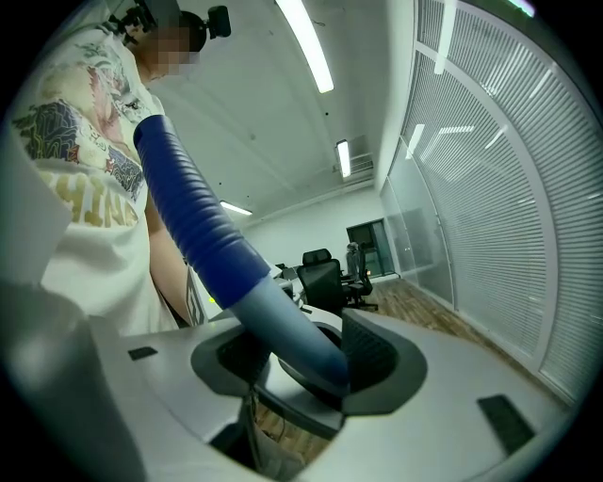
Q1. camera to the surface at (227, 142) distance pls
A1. The camera is 86.1in from the surface at (227, 142).

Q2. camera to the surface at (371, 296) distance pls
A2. The camera is 108.7in from the surface at (371, 296).

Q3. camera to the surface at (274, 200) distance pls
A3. The camera is 182.3in from the surface at (274, 200).

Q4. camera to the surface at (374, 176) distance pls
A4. The camera is 134.2in from the surface at (374, 176).

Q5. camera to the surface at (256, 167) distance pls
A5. The camera is 119.5in from the surface at (256, 167).

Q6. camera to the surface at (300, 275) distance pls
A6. The camera is 63.1in from the surface at (300, 275).

